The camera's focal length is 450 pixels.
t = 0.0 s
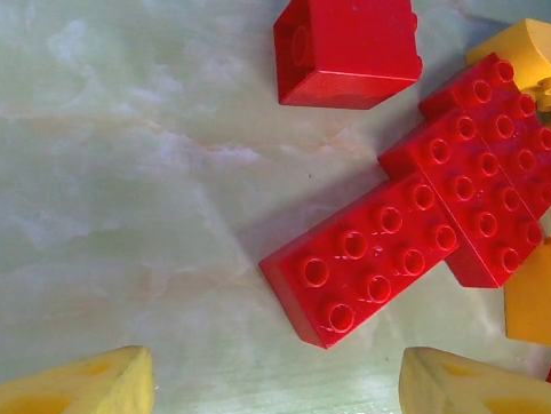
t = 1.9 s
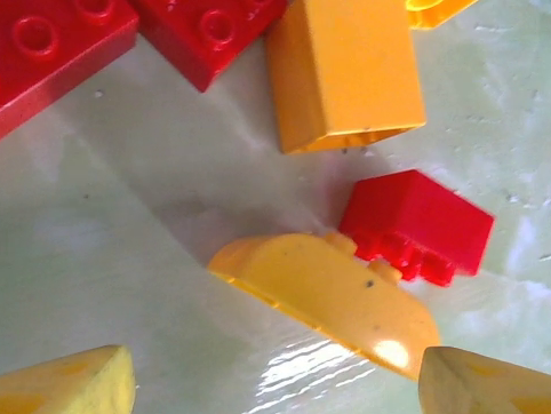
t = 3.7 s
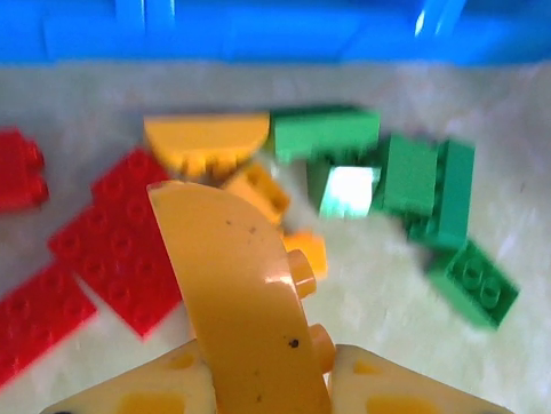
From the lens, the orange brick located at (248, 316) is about 79 mm away.
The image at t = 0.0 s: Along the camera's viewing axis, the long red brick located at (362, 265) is 146 mm out.
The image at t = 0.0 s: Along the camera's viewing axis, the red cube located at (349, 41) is 140 mm out.
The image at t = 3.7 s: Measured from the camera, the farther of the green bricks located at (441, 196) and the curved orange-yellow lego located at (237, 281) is the green bricks.
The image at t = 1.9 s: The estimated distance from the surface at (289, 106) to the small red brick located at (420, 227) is 50 mm.
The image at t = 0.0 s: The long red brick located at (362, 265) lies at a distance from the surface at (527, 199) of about 78 mm.
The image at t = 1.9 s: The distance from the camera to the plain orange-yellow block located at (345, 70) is 117 mm.
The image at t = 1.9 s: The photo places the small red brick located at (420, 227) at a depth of 123 mm.
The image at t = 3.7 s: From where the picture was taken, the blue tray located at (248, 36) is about 222 mm away.
